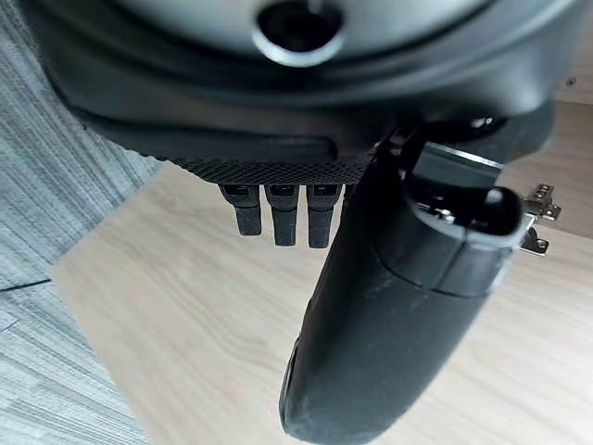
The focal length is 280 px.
the point at 326,336/the point at 162,333 farther from lens: The point at 162,333
the point at 34,108/the point at 323,294 farther from lens: The point at 34,108
the point at 163,293/the point at 395,82 farther from lens: The point at 163,293
range to the point at 230,276: 34.6cm
3D distance between the point at 163,293 and the point at 395,82: 38.9cm
line length the point at 162,333 to the point at 326,336: 33.6cm
